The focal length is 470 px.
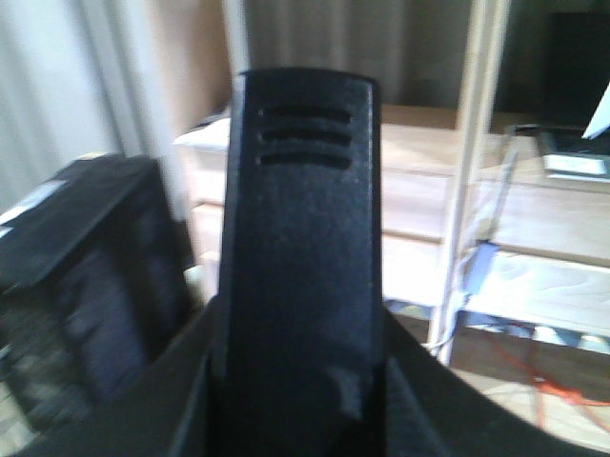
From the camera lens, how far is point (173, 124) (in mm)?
988

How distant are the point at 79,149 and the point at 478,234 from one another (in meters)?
1.362

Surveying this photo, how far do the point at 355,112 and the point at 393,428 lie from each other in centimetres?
6.4

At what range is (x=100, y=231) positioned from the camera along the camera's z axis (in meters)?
1.126

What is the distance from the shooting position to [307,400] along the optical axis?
0.080 meters

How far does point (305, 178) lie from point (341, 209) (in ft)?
0.034

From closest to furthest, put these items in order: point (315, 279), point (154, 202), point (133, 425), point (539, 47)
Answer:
1. point (133, 425)
2. point (315, 279)
3. point (539, 47)
4. point (154, 202)

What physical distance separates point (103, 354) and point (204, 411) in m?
1.225

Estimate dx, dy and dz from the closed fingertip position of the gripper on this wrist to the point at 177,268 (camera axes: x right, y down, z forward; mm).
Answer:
(-378, 169, 1408)

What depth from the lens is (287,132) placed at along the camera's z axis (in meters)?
0.104

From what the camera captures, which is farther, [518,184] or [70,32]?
[70,32]

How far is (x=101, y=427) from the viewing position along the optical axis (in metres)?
0.066

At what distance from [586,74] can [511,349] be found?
0.763 m

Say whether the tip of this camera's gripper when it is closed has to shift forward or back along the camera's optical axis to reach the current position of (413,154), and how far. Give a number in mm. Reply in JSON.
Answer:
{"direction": "forward", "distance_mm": 808}

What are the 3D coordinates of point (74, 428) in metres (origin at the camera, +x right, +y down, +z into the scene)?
(-0.030, 0.030, 0.065)

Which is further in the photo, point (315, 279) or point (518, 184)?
point (518, 184)

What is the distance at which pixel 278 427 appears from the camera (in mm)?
73

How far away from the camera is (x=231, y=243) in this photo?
0.096m

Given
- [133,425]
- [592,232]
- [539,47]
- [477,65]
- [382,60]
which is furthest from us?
[382,60]

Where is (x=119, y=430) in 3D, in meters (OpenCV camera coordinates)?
(-0.024, 0.031, 0.065)

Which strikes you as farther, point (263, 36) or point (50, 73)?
point (50, 73)

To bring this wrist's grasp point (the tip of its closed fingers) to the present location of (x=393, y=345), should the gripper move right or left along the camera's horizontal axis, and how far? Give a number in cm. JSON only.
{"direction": "right", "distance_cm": 1.9}

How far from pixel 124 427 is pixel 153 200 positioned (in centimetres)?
135.1

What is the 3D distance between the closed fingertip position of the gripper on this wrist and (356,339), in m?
0.034

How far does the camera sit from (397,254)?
102.1 centimetres

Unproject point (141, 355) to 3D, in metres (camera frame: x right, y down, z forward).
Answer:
(-0.433, 0.420, 1.343)

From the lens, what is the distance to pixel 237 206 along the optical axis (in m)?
0.098
